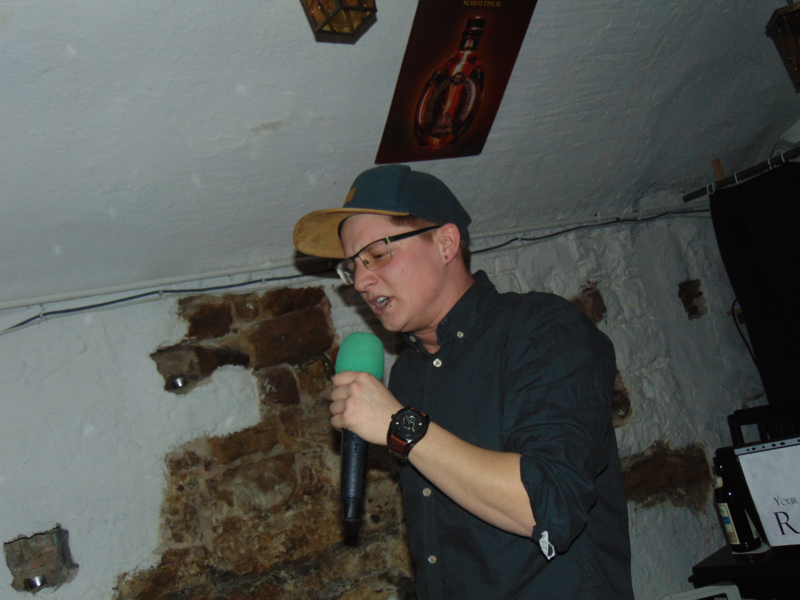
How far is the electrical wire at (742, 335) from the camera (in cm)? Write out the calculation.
Edges: (734, 300), (754, 364)
Real size ≈ 19.8 cm
Size in pixels = √((754 - 734)² + (364 - 300)²) = 67 px
Focal length ≈ 900 px
Depth = focal length · real size / size in pixels = 900 · 19.8 / 67 = 266.0 cm
